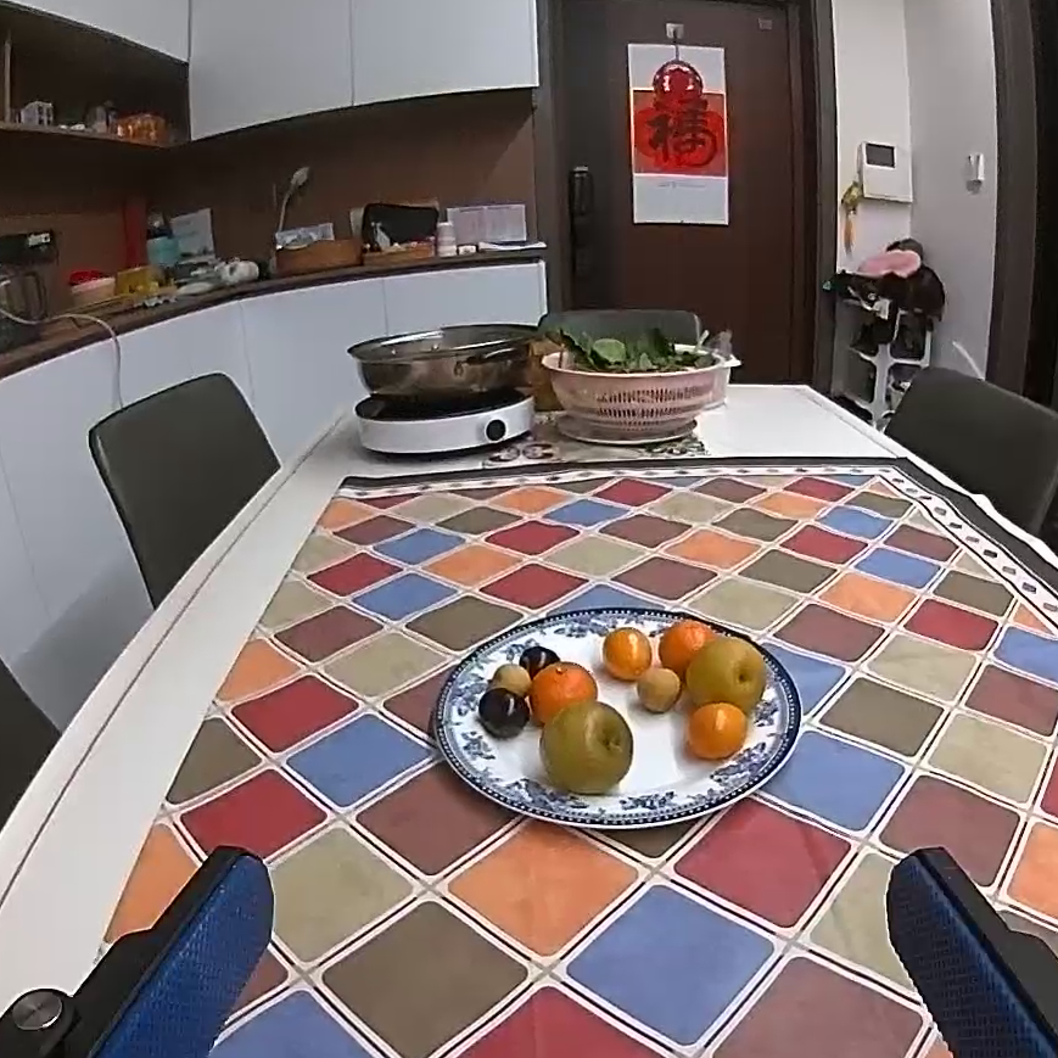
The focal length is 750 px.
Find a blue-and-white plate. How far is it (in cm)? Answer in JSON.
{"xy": [665, 789], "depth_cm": 38.6}
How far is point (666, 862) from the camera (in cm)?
35.1
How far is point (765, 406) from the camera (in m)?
1.178
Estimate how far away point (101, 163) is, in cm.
147.4
